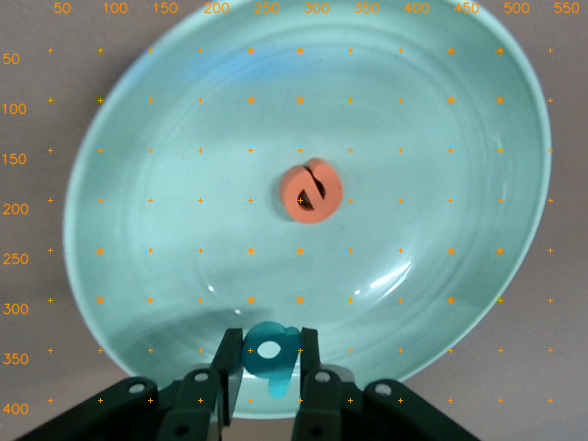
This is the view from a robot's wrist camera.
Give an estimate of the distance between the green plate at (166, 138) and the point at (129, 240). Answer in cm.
Approximately 4 centimeters.

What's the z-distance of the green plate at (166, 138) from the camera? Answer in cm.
Roughly 12 centimeters.

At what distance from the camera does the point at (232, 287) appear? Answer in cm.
It's roughly 16 centimeters from the lens.

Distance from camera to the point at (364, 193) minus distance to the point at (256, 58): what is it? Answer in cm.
About 4 centimeters further away.

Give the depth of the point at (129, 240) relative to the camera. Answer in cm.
13 centimeters from the camera.

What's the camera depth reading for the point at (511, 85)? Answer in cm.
I'd estimate 13 centimeters.

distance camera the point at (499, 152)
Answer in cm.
Estimated at 15 centimeters.

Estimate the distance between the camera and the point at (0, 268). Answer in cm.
14 centimeters from the camera.

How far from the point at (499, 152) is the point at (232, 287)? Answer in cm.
Around 13 centimeters.

